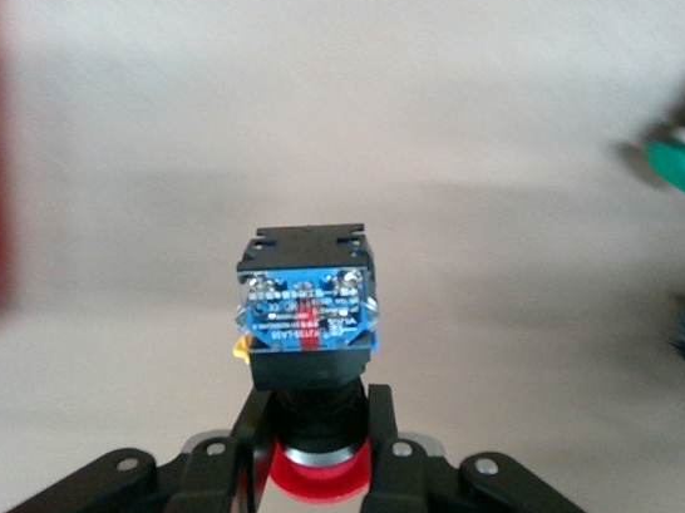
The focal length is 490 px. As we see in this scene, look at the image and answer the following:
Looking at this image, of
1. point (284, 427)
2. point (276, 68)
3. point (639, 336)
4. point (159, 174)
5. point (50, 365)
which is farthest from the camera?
point (50, 365)

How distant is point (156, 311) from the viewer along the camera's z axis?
0.297 m

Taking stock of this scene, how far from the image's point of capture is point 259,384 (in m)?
0.131

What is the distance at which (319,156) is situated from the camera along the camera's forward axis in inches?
10.13

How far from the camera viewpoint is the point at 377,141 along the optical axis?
0.830ft

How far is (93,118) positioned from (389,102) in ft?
0.511

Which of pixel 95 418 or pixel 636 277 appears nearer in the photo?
pixel 636 277

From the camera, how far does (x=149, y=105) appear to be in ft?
0.827

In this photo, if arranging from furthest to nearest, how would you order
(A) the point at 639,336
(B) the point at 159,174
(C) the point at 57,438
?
(C) the point at 57,438, (A) the point at 639,336, (B) the point at 159,174

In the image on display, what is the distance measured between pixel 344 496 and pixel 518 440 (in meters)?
0.216

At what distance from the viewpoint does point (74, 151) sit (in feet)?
0.862

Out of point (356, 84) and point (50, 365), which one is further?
point (50, 365)

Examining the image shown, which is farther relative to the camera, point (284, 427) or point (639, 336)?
point (639, 336)

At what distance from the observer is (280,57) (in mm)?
240

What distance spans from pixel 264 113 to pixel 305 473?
0.580 ft

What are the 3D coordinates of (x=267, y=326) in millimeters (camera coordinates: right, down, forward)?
(-19, 18, 123)

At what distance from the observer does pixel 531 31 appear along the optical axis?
0.230 metres

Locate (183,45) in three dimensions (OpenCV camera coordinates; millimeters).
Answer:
(-79, -105, 240)

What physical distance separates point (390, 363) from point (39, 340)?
0.221 m

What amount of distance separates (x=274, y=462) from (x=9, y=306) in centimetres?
23.9

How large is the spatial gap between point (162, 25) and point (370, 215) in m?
0.142

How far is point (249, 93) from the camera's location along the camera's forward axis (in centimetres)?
24.7

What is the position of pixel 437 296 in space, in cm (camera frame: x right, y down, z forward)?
(5.5, 2.3, 28.4)
